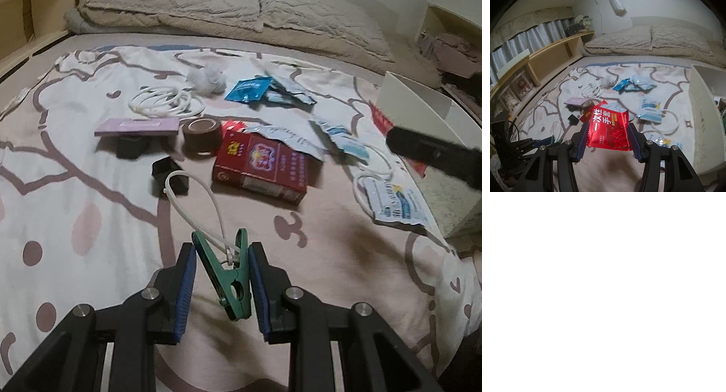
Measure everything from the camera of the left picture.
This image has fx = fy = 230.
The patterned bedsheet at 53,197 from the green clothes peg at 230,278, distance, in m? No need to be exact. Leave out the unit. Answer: 0.18
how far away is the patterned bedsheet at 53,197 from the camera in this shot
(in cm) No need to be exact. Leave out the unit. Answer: 16
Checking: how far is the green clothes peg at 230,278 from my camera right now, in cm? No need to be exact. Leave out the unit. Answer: 11
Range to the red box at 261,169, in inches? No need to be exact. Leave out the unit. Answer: 8
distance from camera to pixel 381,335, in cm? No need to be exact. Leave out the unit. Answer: 5
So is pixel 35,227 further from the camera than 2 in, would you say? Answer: yes
